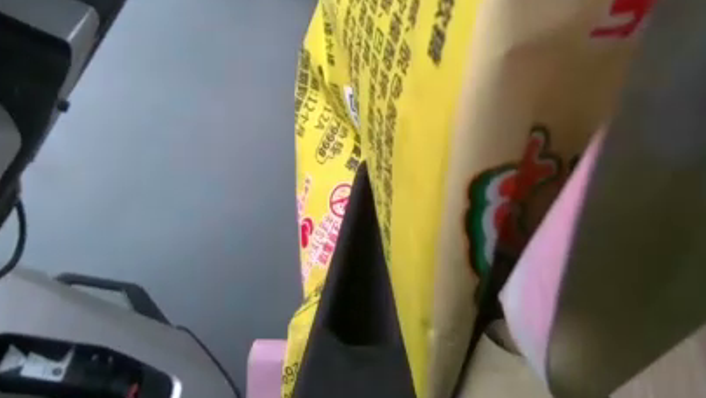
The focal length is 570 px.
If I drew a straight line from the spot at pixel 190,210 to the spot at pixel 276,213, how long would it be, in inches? 7.7 inches or so.
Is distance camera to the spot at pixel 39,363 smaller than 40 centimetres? No
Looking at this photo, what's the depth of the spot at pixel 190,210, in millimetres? Somewhere near 1307 millimetres.
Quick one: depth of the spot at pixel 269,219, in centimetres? The depth is 134.7 centimetres.
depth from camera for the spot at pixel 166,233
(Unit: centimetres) About 125.3 centimetres from the camera.
